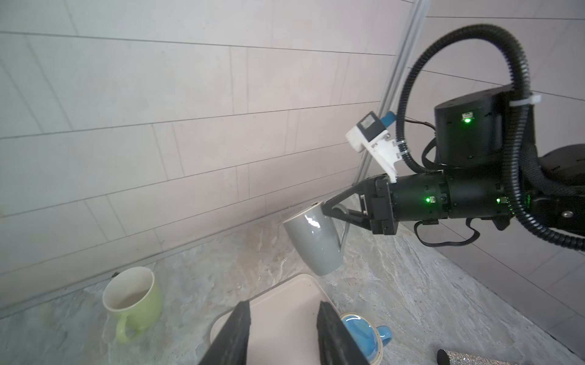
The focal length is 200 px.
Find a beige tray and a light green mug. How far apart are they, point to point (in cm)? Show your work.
Beige tray: at (283, 342), depth ≈ 42.5 cm
Light green mug: at (132, 294), depth ≈ 42.7 cm
Gap across the image ≈ 33.0 cm
Depth gap = 42.7 − 42.5 = 0.2 cm
Straight-line distance = √(gap across the image² + depth gap²) = √(33.0² + 0.2²) = 33.0 cm
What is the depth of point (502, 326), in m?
0.490
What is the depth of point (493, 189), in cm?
20.9
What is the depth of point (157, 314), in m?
0.435
